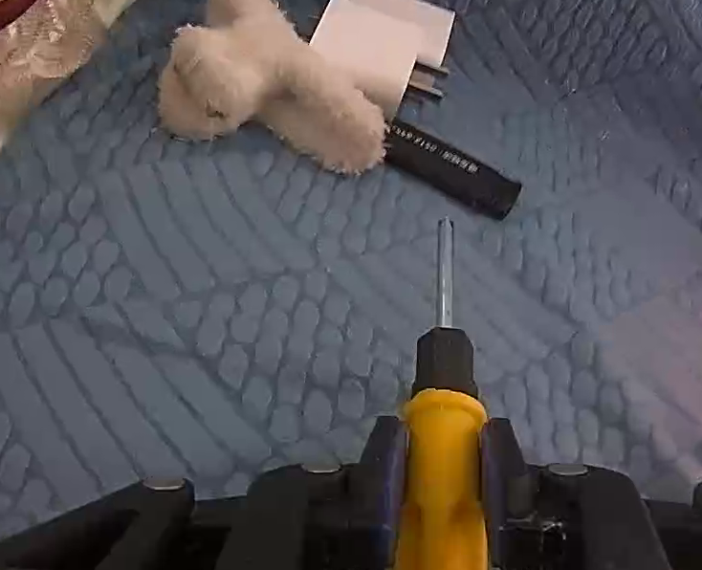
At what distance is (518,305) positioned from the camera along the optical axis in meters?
0.26

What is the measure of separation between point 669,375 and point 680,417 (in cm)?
1.9

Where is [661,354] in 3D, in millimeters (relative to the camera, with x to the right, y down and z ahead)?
(122, 28, 266)

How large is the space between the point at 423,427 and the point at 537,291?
0.14 m

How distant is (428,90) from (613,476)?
0.784ft

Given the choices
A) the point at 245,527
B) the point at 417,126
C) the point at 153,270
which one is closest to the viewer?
the point at 245,527

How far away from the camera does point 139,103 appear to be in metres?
0.27

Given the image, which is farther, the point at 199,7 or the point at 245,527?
the point at 199,7

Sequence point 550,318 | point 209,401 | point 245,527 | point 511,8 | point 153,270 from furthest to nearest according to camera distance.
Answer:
point 511,8, point 550,318, point 153,270, point 209,401, point 245,527

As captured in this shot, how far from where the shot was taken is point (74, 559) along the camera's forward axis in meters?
0.08

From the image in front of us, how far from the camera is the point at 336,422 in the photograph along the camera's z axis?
0.695 feet

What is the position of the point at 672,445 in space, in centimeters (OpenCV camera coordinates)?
(11.4, 5.8, 23.5)

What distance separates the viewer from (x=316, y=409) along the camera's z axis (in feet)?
0.70

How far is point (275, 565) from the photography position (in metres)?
0.08

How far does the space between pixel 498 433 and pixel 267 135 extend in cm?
18.7

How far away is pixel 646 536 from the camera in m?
0.08

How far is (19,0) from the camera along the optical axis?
0.679ft

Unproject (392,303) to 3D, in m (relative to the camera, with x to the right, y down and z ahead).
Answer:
(0.014, 0.006, 0.247)

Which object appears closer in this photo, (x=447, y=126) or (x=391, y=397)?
(x=391, y=397)

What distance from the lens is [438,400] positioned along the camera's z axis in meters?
0.14

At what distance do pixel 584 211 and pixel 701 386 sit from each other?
3.78 inches

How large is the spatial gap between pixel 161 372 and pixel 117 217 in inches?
2.42

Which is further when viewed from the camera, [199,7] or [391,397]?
[199,7]
